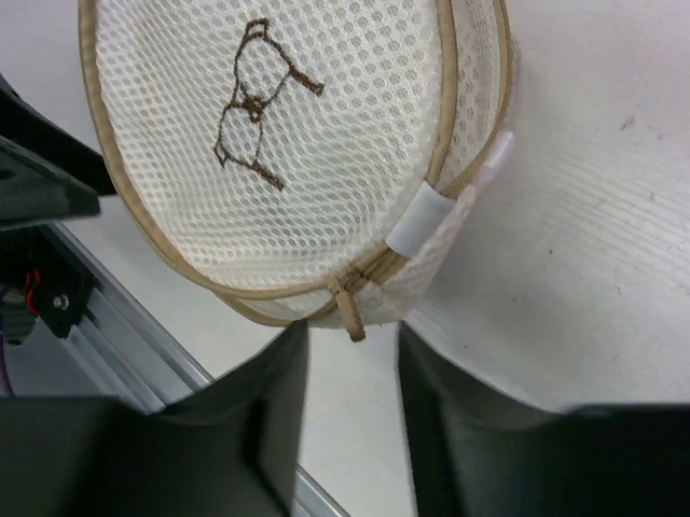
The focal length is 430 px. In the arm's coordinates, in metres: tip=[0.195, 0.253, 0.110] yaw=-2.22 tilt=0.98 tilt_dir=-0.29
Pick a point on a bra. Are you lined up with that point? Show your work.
Bra: pixel (257, 102)
Spot straight below the gripper: (349, 316)
Offset right in the picture ≈ -0.032 m
Offset up in the picture ≈ 0.076 m
Picture right, in the arm's axes = (cos(yaw), sin(yaw)) = (cos(-2.22), sin(-2.22)) = (-0.605, -0.797)
Picture up, in the arm's axes = (-sin(yaw), cos(yaw)) = (0.797, -0.605)
Move = offset right · picture right + offset up · picture up = -0.032 · (-0.605, -0.797) + 0.076 · (0.797, -0.605) = (0.080, -0.020) m
Target = tip + move = (0.195, 0.253) + (0.080, -0.020) = (0.275, 0.233) m
Distance to move = √(0.080² + (-0.020)²) = 0.082 m
Lined up (within 0.02 m)? 0.082 ≥ 0.02, so no
